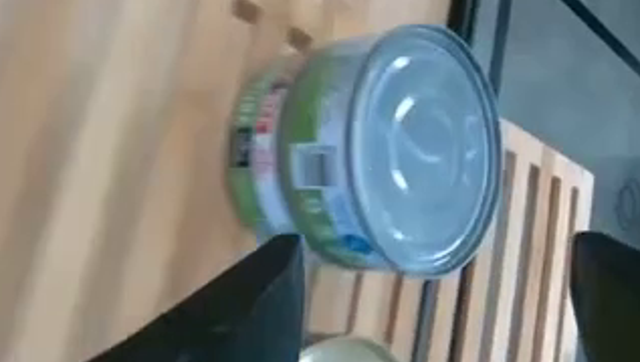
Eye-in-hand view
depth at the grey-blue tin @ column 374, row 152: 20.3 cm
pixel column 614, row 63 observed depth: 267.8 cm
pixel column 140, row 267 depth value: 22.3 cm
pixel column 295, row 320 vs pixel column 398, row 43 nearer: pixel column 295, row 320
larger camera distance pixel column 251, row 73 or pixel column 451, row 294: pixel column 451, row 294
